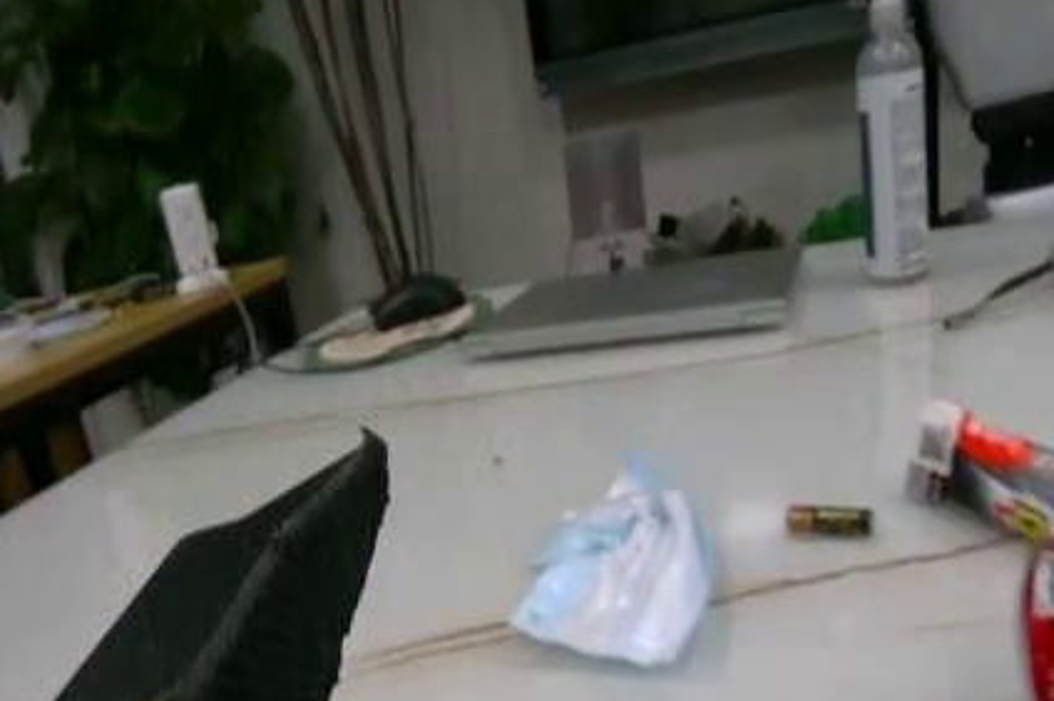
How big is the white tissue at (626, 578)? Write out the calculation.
Actual span ≈ 9.0 cm
Endpoints: (588, 655), (671, 488)
Apparent span = √((671 - 588)² + (655 - 488)²) = 186 px
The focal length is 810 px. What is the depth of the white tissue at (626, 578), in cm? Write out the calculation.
Distance = focal length · actual span / apparent span = 810 · 9.0 / 186 = 39.2 cm
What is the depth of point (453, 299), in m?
0.935
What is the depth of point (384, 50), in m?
2.553
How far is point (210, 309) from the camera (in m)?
1.604
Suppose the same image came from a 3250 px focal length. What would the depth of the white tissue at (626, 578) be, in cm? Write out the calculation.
Distance = focal length · actual span / apparent span = 3250 · 9.0 / 186 = 157.3 cm
